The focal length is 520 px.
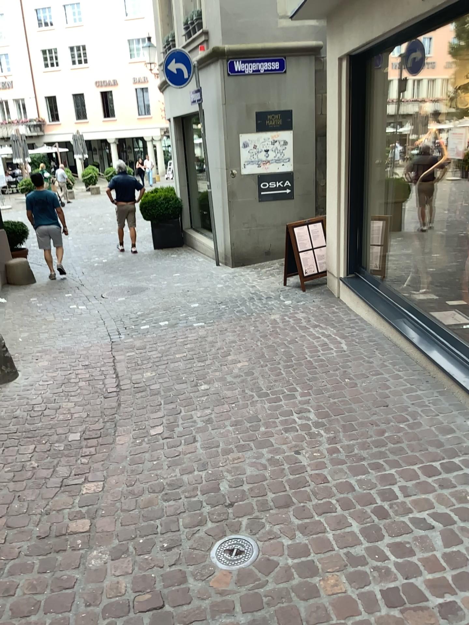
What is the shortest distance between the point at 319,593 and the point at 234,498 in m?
0.70

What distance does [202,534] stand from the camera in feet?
7.65

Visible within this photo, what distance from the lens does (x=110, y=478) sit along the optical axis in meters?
2.81

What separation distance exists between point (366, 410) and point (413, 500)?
3.01 ft

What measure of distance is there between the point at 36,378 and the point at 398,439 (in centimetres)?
285

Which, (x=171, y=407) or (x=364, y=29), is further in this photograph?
(x=364, y=29)

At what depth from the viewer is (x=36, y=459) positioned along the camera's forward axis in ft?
9.93

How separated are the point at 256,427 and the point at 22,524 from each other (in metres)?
1.40

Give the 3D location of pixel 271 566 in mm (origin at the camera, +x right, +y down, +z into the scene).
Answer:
(152, 1053, 2100)

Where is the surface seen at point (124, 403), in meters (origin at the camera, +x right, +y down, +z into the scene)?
(-0.78, 0.70, 3.72)

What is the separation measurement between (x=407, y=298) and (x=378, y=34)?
88.1 inches

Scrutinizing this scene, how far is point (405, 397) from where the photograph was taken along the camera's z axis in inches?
134

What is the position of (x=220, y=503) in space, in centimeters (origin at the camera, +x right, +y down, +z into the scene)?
(-7, 96, 254)

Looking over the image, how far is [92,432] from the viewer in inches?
131

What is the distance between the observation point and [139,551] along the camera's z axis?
2260mm

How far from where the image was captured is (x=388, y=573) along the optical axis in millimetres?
2010

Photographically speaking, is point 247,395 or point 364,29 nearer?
point 247,395

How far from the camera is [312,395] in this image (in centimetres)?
357

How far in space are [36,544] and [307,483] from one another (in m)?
1.30

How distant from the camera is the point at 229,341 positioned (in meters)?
4.78
